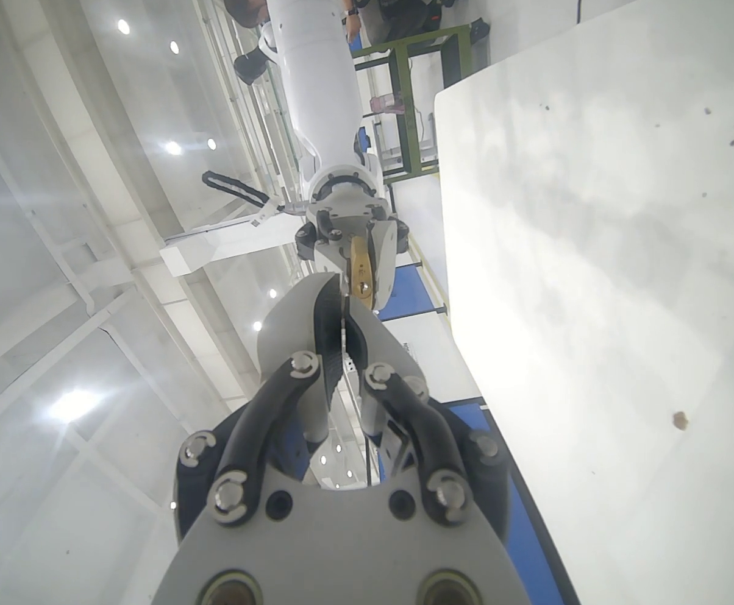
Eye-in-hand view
Okay, the spot at pixel (135, 467) versus the brass padlock at (361, 272): which one's closer to the camera?

The brass padlock at (361, 272)

Distance of the spot at pixel (71, 419) from the lens? Round it.

227cm

What's the range from the camera to the spot at pixel (47, 465)? Round it.

203cm

Please determine how far apart the brass padlock at (361, 272) and the spot at pixel (47, 465) are. Round it.

348cm

Camera-to-spot at pixel (620, 292) range? Round it.

22cm

please estimate depth for the spot at pixel (70, 77)
Round it.

238cm

how far away is the spot at pixel (226, 383) from the camera in this shot
Round it.

397cm

Estimate how far from the lens the spot at pixel (180, 72) is. Round it.

365cm

